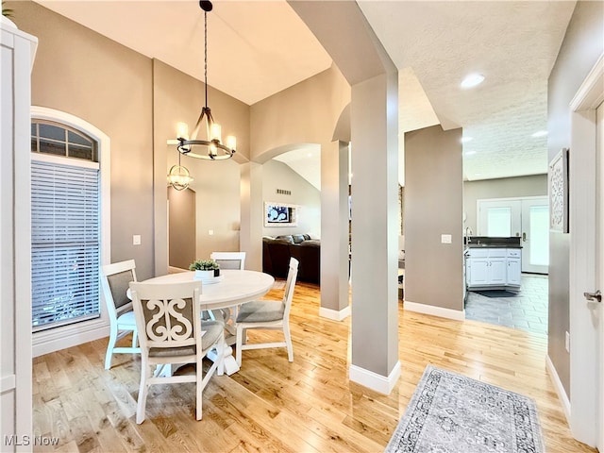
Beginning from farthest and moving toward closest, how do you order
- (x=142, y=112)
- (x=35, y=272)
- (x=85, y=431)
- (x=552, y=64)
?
(x=142, y=112) > (x=35, y=272) > (x=552, y=64) > (x=85, y=431)

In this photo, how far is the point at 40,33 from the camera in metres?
2.54

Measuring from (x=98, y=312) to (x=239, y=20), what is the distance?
367 cm

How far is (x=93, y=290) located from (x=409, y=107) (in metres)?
4.37

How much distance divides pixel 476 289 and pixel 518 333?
2246 millimetres

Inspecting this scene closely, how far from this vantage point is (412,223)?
12.4 feet

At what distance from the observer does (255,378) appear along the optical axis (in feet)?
6.75

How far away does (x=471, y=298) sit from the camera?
14.5 ft

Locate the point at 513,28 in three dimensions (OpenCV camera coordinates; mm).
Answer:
(1448, -1351, 1693)

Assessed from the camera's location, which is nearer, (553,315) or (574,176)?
(574,176)

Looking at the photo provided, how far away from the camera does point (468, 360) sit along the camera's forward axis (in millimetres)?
2342

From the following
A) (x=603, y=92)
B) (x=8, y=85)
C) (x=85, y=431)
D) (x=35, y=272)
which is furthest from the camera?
(x=35, y=272)

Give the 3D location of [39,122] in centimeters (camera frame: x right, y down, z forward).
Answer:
(-271, -108, 256)

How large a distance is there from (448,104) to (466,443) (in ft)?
9.90

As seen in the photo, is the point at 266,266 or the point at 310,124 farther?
the point at 266,266

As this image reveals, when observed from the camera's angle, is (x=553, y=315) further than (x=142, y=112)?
No

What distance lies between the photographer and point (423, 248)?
146 inches

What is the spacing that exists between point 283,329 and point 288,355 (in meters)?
0.30

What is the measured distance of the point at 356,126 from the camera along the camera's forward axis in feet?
6.63

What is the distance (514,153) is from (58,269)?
22.9ft

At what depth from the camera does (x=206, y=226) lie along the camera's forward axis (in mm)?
6777

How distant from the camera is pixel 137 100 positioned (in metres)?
3.20

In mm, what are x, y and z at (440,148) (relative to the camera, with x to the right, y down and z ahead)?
(1977, -1113, 3543)
